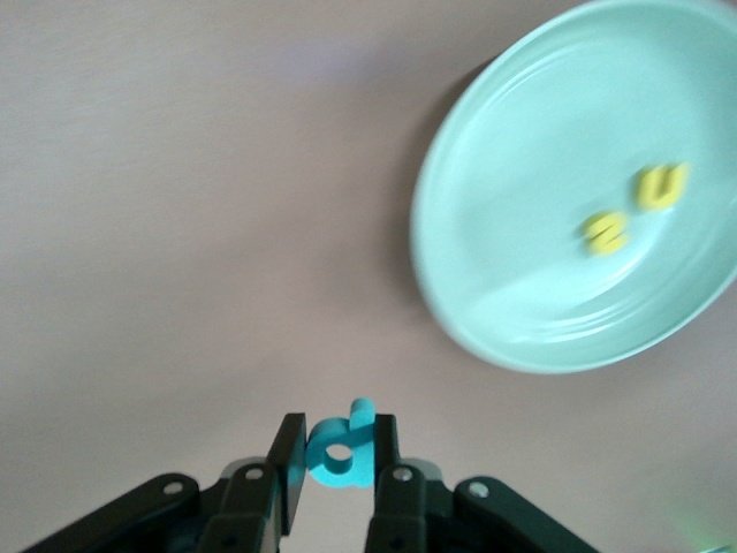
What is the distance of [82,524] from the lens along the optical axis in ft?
0.32

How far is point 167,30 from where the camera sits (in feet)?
0.65

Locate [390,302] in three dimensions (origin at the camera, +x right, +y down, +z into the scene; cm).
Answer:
(1.2, 1.4, 26.8)

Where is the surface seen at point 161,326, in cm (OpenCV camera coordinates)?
(-12.2, 2.8, 25.9)

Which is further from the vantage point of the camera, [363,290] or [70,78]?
[363,290]

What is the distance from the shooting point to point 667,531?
397mm

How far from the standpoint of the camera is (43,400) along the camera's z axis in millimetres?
272

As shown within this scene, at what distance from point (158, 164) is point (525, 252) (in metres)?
0.20

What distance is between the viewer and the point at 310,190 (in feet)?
0.77

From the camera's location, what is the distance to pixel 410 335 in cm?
28.0

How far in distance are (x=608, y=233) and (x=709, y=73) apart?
3.51 inches

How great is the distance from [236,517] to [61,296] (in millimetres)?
212

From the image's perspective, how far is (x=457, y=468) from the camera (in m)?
0.34

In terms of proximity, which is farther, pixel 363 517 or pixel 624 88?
pixel 363 517

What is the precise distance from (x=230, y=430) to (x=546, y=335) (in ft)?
0.70

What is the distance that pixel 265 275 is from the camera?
25.2 cm

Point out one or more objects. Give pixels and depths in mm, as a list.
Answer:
- green plate [461,311]: 255 mm

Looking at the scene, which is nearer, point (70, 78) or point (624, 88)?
point (70, 78)
